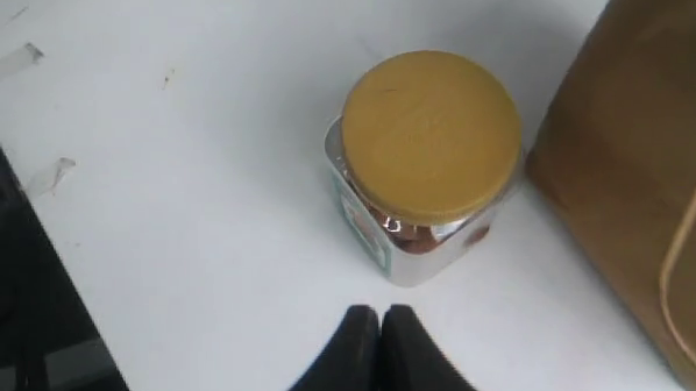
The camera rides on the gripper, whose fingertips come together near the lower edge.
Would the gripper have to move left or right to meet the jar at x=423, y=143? right
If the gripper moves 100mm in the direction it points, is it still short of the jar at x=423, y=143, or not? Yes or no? Yes.
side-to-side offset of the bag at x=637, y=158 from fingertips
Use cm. Just about 13.5cm to the right.
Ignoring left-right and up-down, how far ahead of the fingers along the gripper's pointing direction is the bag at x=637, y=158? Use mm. About 181mm, forward only.
